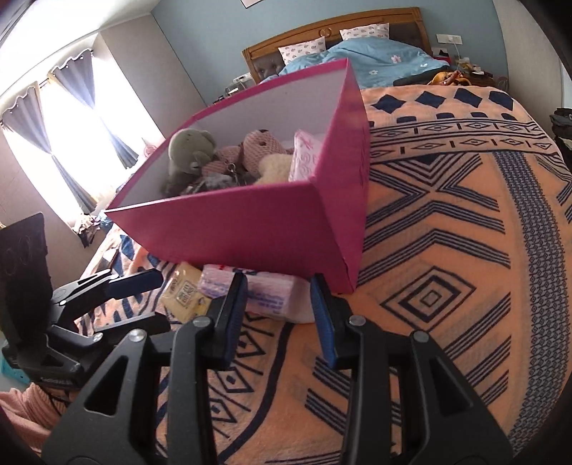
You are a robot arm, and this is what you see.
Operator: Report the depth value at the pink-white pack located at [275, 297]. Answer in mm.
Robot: 120
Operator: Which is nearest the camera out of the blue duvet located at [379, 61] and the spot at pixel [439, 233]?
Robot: spot at pixel [439, 233]
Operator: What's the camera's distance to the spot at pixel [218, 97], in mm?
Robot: 2400
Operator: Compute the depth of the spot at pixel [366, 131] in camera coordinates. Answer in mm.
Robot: 222
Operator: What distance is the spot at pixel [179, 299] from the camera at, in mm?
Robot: 184
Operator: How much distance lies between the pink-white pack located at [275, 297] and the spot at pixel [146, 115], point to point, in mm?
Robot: 2643
